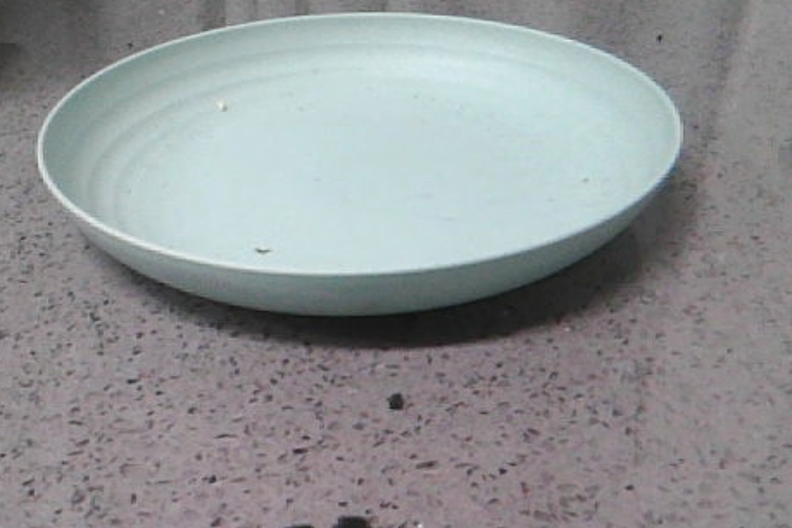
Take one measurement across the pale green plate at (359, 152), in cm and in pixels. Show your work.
Physical size ~ 18.3 cm
Edge pixels: (38, 163), (675, 163)
Size in the image = 675 - 38 = 637 px
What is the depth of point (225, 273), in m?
0.20
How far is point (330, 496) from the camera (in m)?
0.18
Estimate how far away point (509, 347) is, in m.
0.22
